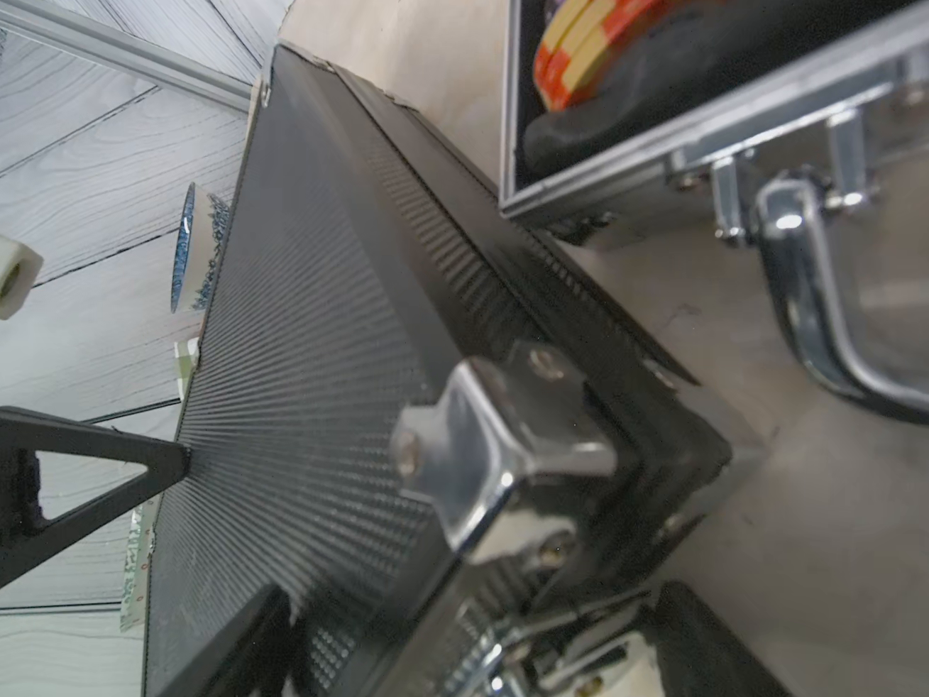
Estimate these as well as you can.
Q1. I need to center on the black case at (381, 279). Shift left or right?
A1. left

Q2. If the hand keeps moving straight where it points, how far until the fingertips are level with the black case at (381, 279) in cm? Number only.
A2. 1.8

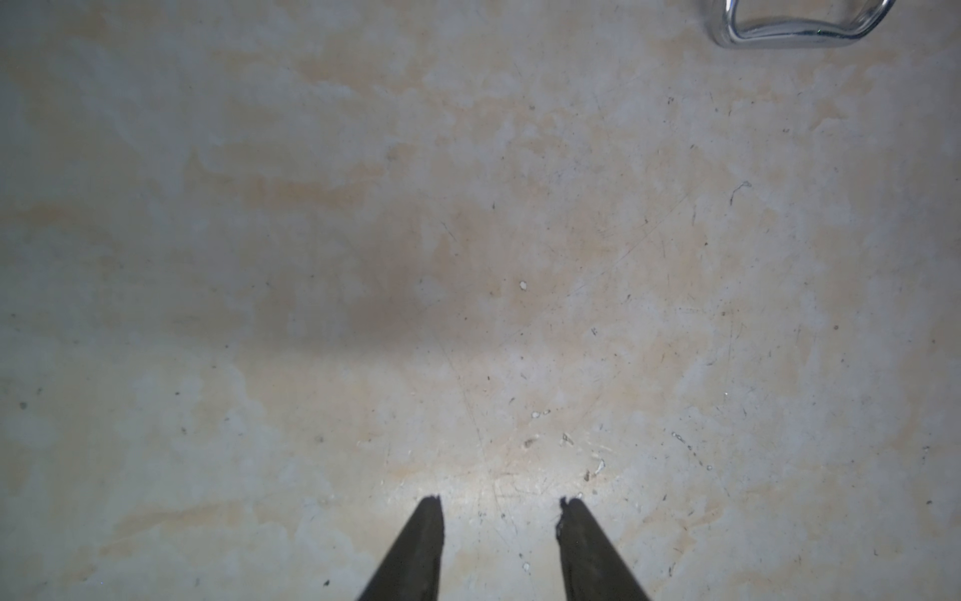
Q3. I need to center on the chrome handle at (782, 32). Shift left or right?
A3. right

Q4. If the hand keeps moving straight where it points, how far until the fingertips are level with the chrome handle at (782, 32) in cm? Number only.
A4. 15.6

